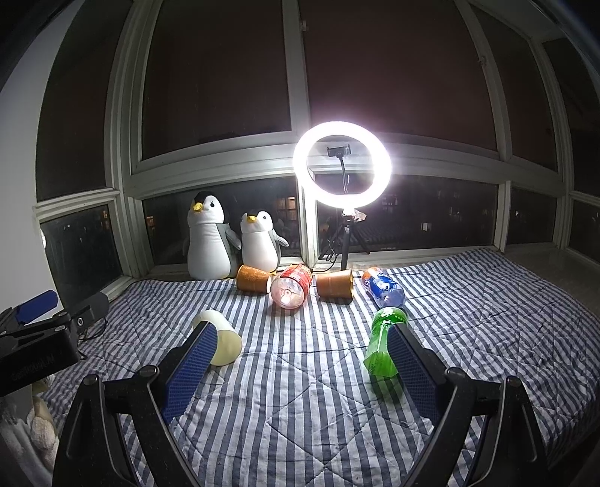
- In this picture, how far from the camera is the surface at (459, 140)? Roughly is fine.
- Approx. 67 cm.
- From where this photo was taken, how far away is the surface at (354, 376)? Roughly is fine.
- Approx. 33 cm.
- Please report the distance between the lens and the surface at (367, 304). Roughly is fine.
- Approx. 53 cm.
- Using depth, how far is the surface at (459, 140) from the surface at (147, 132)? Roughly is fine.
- Approx. 123 cm.
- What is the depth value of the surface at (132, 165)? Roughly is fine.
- Approx. 67 cm.
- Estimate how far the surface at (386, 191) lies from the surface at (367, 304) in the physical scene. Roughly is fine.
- Approx. 45 cm.
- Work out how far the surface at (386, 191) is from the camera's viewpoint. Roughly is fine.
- Approx. 77 cm.
